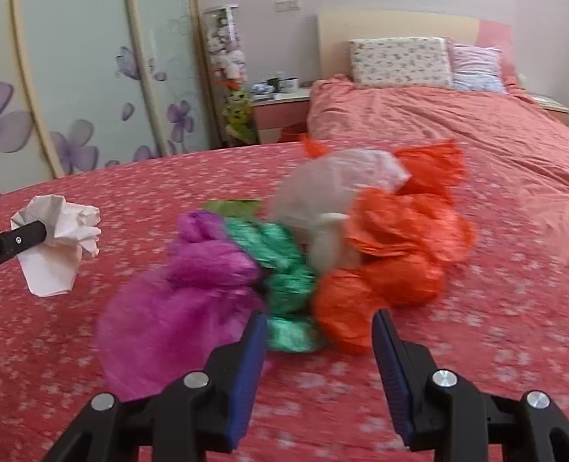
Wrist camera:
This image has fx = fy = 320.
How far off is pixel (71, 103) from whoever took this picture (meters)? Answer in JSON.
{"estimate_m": 1.02}
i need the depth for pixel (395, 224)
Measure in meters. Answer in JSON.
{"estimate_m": 0.23}
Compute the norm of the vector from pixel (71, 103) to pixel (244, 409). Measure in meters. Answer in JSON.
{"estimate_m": 1.40}
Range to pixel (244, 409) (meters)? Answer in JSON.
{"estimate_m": 0.08}
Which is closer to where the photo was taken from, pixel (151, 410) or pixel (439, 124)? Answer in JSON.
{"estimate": "pixel (151, 410)"}
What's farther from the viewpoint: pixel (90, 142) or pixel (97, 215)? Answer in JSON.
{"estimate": "pixel (90, 142)"}
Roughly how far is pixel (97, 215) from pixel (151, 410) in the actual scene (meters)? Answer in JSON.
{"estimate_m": 0.24}
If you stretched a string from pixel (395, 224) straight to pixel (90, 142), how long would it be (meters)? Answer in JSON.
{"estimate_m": 1.38}
